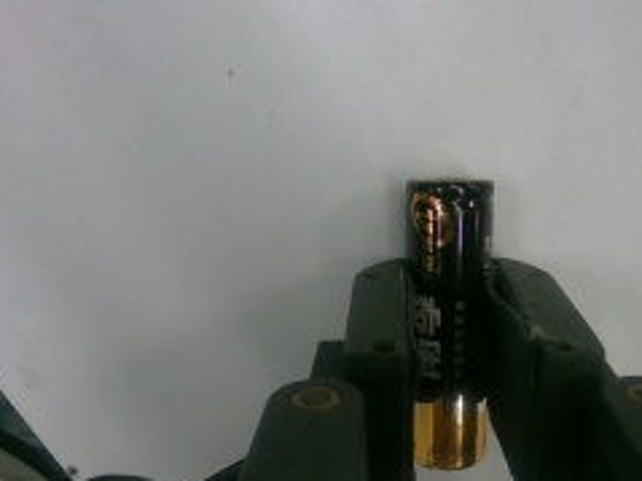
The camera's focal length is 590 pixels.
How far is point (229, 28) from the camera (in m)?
0.094
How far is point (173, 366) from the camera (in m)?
0.109
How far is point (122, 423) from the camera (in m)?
0.112
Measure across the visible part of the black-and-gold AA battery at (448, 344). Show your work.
Real span ≈ 4.4 cm
Opposite edges: (448, 181), (448, 468)
Span in pixels = 468 - 181 = 287 px
